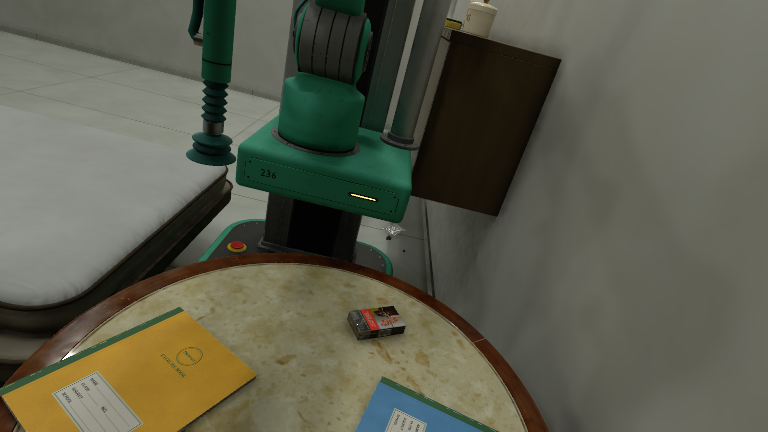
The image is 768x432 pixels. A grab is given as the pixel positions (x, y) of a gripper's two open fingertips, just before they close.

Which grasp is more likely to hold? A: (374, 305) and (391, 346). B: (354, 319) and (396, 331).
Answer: A

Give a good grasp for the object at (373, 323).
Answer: [[365, 306], [395, 344]]

